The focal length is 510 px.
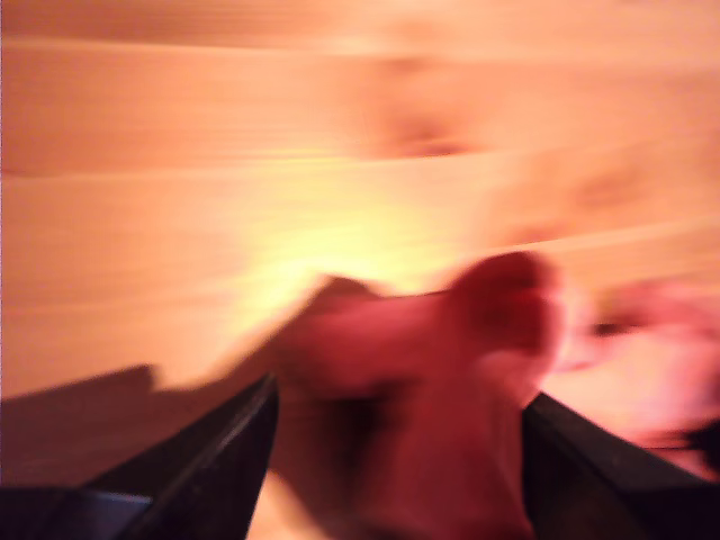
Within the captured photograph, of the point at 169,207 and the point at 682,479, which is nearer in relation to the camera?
the point at 682,479

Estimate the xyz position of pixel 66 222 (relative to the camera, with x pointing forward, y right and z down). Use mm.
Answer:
(177, -106, -20)

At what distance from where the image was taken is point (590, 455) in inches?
3.43

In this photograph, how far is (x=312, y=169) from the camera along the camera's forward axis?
215mm

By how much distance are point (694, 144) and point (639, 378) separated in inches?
6.01

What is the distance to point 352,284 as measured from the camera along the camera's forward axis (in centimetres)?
21.6

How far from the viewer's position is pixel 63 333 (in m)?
0.173

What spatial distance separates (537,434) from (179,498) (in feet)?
0.227

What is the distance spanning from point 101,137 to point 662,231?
291mm

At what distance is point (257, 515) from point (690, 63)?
1.164 feet

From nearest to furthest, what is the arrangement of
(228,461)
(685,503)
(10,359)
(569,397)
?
1. (685,503)
2. (228,461)
3. (10,359)
4. (569,397)

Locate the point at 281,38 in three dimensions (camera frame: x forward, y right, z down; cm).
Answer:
(21.5, -3.8, -10.2)

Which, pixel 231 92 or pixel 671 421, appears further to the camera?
pixel 671 421

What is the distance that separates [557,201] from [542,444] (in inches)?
7.50

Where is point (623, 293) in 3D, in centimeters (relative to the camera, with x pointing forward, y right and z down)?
(28.1, 13.8, 0.7)

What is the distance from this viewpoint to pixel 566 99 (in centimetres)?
27.6

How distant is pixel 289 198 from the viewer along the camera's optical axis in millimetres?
209

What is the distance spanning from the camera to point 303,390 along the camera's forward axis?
0.667 ft

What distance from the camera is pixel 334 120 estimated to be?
22.1cm

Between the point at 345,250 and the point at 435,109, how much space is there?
0.275 ft

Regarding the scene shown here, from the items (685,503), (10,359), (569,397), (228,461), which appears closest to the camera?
(685,503)

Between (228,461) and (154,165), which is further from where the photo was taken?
(154,165)

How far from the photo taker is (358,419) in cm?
21.1
